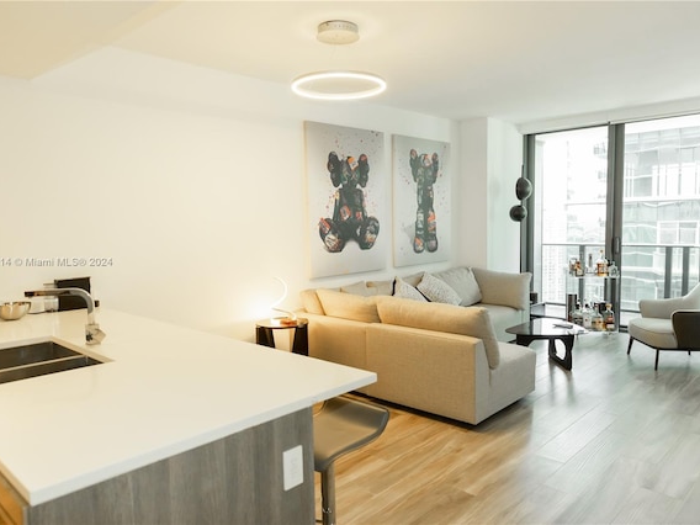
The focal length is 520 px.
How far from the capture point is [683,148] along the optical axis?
584 centimetres

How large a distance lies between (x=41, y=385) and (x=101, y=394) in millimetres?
265

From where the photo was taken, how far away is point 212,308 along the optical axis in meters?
3.98

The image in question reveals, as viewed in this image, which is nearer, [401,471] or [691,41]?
[401,471]

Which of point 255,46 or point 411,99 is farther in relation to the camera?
point 411,99

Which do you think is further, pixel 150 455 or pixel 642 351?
pixel 642 351

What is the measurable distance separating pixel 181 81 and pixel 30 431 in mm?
3042

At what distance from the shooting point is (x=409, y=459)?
3058 mm

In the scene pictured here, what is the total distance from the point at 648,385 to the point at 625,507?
2093mm

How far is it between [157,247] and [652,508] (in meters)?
3.28

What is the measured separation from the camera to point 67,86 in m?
3.20

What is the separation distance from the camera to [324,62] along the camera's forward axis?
3884 millimetres

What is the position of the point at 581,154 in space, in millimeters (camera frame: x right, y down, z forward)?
(2956, -1380, 6655)

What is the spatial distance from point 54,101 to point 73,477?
2790mm

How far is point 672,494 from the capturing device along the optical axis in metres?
2.59

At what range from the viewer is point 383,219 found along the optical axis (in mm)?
5431

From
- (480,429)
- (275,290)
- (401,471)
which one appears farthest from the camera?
(275,290)

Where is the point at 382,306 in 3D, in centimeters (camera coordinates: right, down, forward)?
(25, 33, 393)

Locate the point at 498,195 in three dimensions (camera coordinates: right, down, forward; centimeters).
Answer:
(187, -85, 654)

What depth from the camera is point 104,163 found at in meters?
3.37

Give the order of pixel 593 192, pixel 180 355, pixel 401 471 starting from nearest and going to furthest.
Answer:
pixel 180 355 < pixel 401 471 < pixel 593 192

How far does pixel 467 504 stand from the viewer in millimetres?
2554

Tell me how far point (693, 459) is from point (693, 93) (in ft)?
12.8
